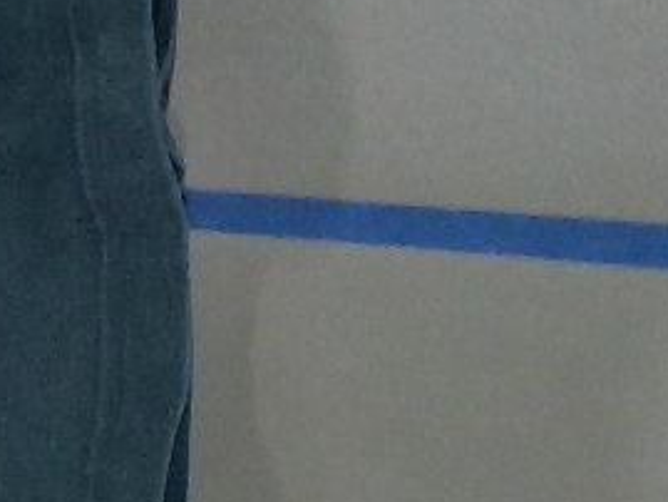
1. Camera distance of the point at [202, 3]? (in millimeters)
254 mm
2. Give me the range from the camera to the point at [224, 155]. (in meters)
0.259 m
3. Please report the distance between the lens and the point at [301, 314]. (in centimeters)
25.7 cm
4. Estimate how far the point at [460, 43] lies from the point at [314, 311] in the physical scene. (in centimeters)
6.7 cm
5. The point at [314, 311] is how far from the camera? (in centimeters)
25.7 cm
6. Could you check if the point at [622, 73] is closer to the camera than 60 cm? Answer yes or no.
Yes
